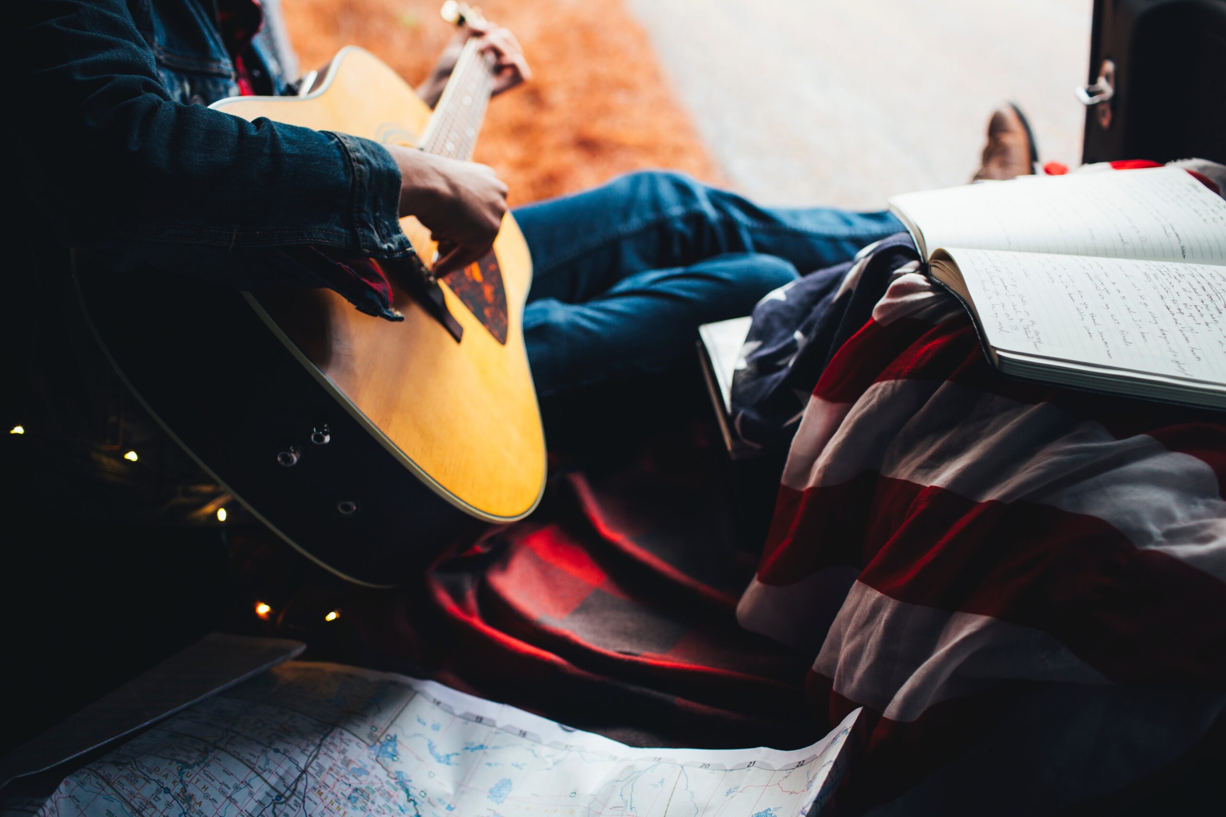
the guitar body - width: 37.4 cm.
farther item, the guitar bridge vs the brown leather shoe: The brown leather shoe.
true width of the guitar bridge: 3.4 cm.
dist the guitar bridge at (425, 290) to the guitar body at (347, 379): 16.4 cm.
